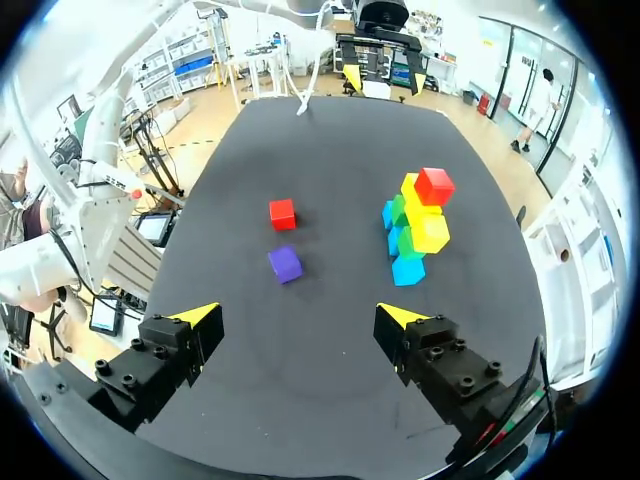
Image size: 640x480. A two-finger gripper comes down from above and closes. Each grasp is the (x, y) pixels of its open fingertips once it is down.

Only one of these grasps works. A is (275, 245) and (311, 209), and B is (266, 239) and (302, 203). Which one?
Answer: B

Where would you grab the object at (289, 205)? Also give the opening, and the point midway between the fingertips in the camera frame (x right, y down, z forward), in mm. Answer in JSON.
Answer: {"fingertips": [[265, 222], [302, 216]], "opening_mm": 52, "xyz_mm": [-32, -19, 295]}

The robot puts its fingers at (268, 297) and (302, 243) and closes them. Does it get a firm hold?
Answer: Yes

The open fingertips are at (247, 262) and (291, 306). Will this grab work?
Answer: No

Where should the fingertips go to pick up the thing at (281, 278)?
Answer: [[267, 276], [305, 260]]

